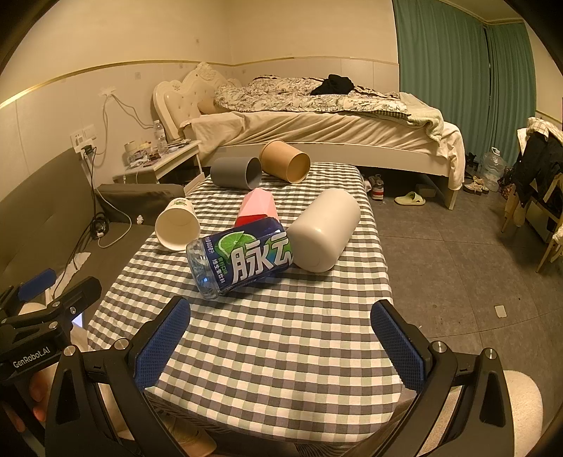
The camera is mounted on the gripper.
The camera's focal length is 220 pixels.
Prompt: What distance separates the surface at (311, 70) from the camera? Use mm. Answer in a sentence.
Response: The distance from the camera to the surface at (311, 70) is 2027 mm.

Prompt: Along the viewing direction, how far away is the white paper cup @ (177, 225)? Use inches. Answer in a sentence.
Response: The white paper cup @ (177, 225) lies at roughly 12.2 in from the camera.

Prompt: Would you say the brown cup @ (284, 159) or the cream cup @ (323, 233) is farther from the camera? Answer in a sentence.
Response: Of the brown cup @ (284, 159) and the cream cup @ (323, 233), the more distant from the viewpoint is the brown cup.

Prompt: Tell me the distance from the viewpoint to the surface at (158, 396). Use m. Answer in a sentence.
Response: The range from the camera to the surface at (158, 396) is 0.144 m.

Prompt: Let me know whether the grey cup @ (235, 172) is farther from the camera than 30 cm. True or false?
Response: true

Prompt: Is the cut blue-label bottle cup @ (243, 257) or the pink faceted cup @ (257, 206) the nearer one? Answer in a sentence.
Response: Of the two, the cut blue-label bottle cup @ (243, 257) and the pink faceted cup @ (257, 206), the one nearest the camera is the cut blue-label bottle cup.

